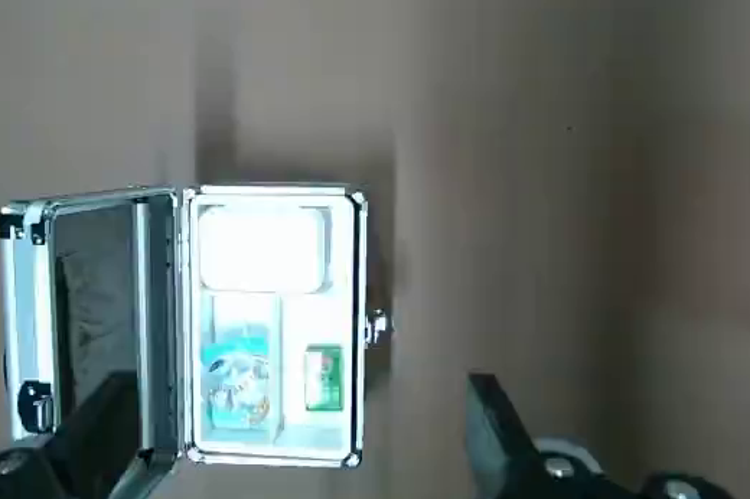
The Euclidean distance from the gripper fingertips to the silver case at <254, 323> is 38 cm.
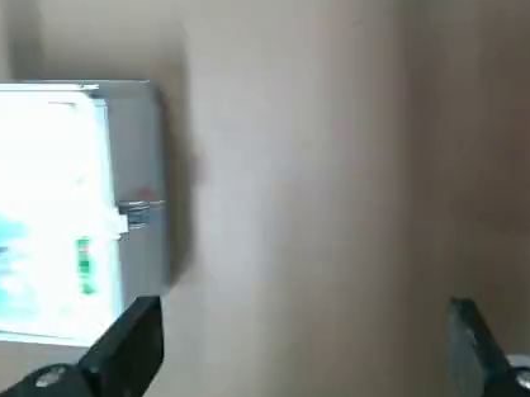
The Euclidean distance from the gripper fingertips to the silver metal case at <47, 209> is 42 cm.
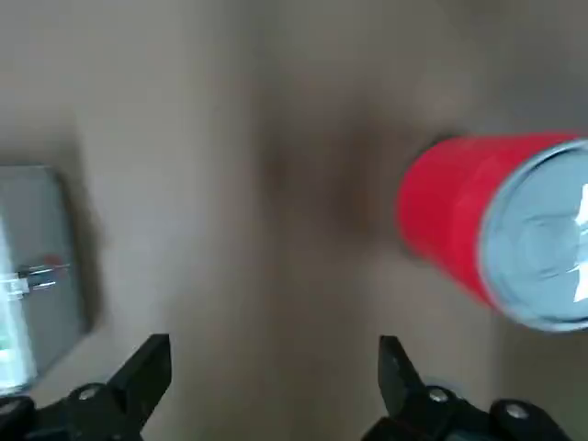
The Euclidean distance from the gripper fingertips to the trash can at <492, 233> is 23 cm.
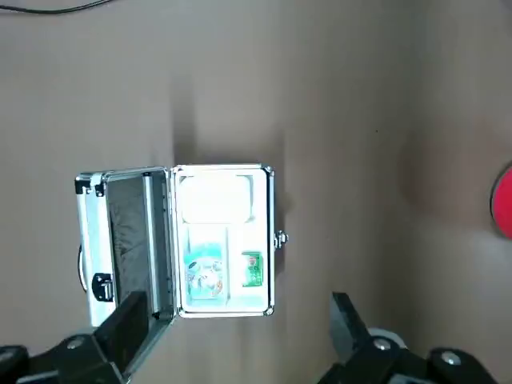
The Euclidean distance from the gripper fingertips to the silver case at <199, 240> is 39 cm.
